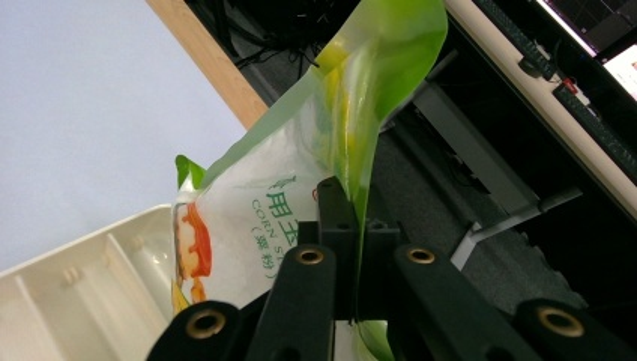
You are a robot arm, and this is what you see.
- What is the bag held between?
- The bag is held between the black jaws of the gripper.
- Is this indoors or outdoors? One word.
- Indoors
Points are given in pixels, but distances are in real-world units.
- So how far is the point at (526, 245) from the point at (496, 39)? Tell me briefly.
- I'd say 151.3 cm.
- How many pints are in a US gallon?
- Eight pints
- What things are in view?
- A green and white plastic bag, a black gripper, a pale tray with compartments, table tops, a grey table leg and some cables are in view.
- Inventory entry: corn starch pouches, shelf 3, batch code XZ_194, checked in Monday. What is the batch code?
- The batch code is XZ_194.
